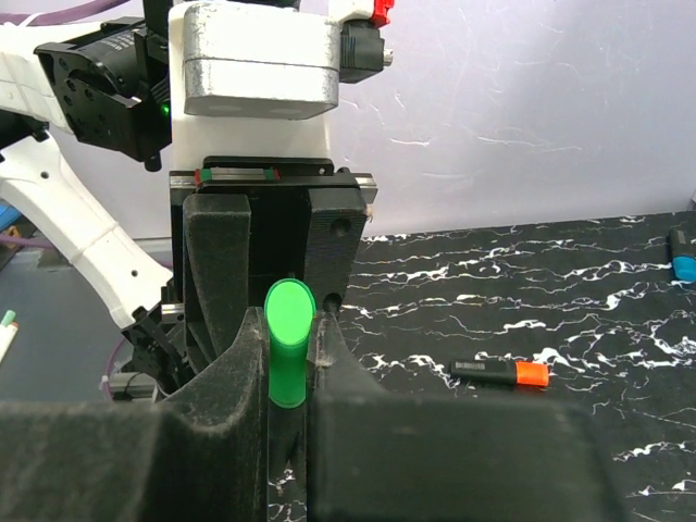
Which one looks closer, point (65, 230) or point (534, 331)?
point (65, 230)

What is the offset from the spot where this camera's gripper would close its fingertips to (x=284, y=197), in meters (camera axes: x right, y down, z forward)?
(-0.006, -0.042, 0.019)

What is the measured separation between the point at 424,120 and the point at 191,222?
581 millimetres

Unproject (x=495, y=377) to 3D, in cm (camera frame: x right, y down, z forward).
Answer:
(16.6, 13.2, 54.2)

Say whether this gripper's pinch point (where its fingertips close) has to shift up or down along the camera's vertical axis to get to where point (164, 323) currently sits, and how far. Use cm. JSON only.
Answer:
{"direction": "down", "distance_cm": 4.2}

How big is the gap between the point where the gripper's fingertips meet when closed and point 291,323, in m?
0.02

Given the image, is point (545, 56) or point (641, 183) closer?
point (545, 56)

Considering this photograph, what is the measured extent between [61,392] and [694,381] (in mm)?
741

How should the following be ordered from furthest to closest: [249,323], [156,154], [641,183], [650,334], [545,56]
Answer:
[641,183] → [545,56] → [650,334] → [156,154] → [249,323]

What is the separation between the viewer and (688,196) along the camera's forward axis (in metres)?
0.80

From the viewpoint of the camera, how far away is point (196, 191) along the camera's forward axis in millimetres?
157

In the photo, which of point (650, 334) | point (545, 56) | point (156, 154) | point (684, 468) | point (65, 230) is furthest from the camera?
point (545, 56)

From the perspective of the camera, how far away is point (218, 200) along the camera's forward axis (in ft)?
0.51

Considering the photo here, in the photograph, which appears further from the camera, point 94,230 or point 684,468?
point 684,468

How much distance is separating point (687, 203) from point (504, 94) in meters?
0.40

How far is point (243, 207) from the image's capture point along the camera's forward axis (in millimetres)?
155

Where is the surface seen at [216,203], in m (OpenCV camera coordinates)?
(-0.043, -0.019, 0.154)

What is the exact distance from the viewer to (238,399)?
0.250 feet

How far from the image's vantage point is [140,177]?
706 mm

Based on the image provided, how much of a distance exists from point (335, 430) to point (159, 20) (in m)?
0.23

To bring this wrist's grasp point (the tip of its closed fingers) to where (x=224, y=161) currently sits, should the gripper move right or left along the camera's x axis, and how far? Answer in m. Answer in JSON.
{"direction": "left", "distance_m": 0.027}

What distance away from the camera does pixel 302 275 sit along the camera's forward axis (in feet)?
0.58

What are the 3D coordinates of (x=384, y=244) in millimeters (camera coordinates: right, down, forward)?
(56, -26, 748)

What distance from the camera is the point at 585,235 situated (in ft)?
2.43

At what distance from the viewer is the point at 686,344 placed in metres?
0.58

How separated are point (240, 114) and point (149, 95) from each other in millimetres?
128

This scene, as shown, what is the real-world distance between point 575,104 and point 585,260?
221 millimetres
